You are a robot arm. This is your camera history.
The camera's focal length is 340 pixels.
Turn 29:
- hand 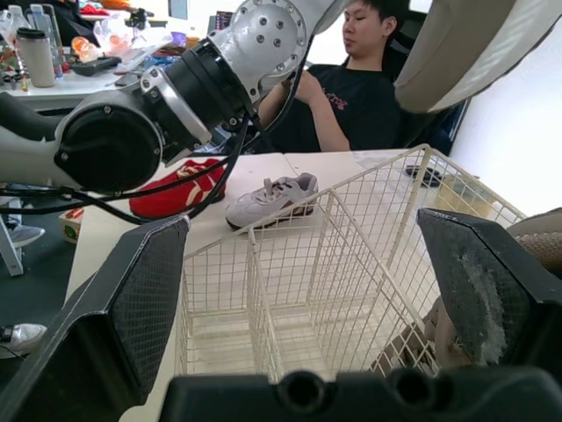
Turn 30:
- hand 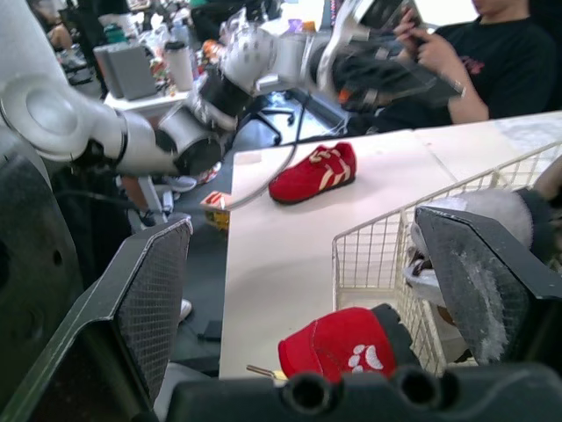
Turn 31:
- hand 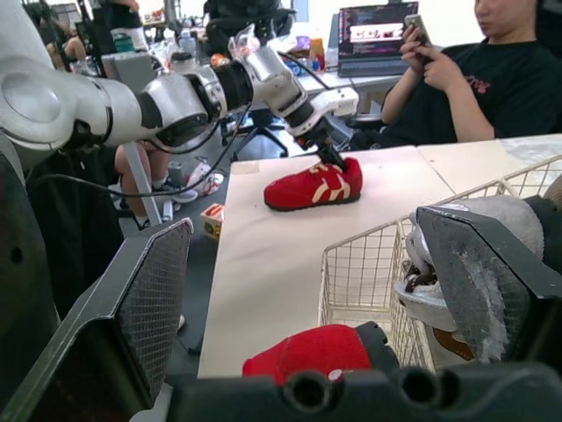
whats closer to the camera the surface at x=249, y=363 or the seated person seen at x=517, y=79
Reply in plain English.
I'd say the surface at x=249, y=363.

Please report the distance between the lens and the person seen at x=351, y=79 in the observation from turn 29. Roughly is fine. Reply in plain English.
Approximately 1070 millimetres.

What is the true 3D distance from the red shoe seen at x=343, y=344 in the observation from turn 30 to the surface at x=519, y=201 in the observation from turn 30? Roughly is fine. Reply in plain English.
Just about 128 millimetres.

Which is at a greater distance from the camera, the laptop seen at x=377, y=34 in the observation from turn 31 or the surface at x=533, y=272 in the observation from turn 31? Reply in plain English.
Looks like the laptop seen at x=377, y=34 in the observation from turn 31.

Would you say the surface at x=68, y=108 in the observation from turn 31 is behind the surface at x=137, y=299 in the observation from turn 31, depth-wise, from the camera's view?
Yes

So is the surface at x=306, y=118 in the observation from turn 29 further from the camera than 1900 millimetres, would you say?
No

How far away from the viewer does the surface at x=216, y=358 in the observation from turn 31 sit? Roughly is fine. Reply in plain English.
Its depth is about 358 millimetres.

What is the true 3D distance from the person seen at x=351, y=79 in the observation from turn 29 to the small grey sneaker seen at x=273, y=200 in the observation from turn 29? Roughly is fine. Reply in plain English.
701 millimetres or so.

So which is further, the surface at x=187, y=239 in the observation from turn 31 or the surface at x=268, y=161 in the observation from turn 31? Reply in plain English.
The surface at x=268, y=161 in the observation from turn 31 is deeper.

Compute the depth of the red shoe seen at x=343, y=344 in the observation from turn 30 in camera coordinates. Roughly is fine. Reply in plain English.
Depth: 181 millimetres.

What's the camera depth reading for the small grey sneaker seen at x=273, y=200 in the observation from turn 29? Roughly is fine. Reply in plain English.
Depth: 538 millimetres.

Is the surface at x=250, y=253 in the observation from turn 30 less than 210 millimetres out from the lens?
No

